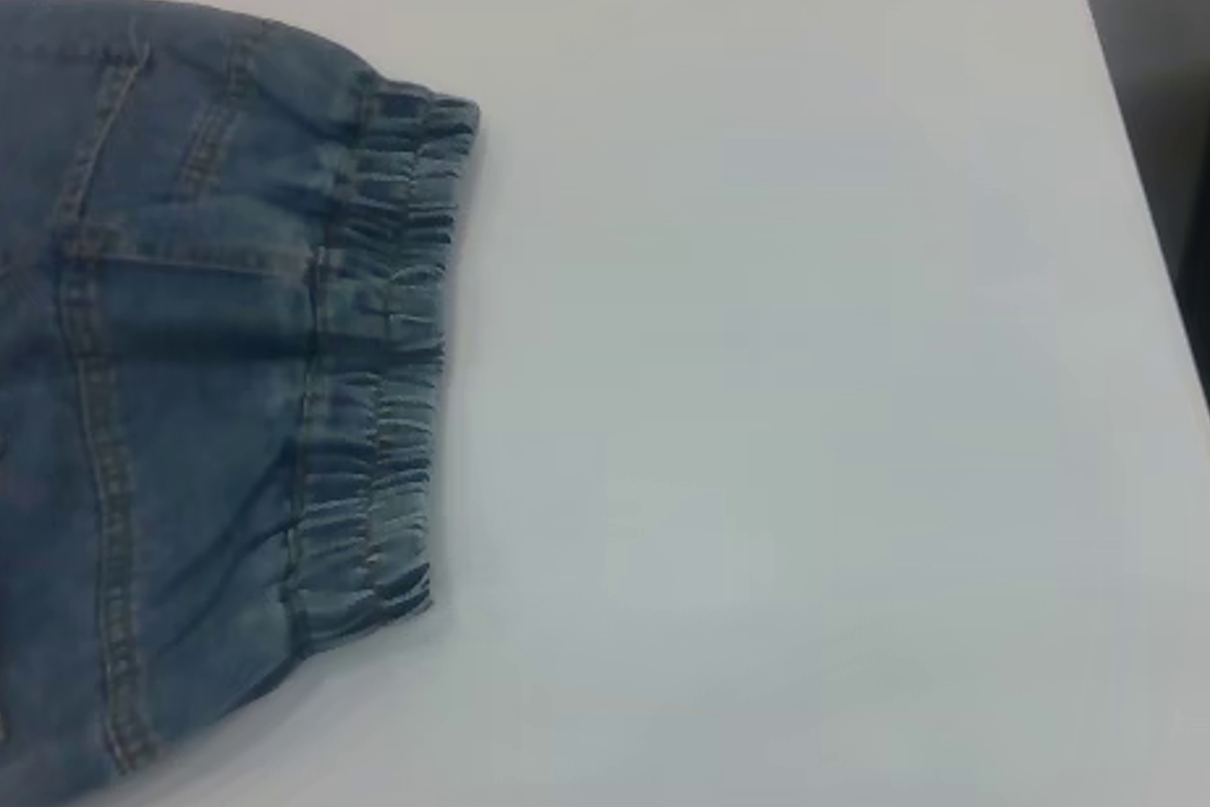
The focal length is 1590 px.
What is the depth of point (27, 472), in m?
0.483
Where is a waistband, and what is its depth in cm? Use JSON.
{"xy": [360, 577], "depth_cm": 45.0}
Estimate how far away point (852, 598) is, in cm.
46.0
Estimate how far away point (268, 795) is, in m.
0.433
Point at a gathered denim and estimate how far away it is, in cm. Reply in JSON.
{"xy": [174, 218], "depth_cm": 51.6}
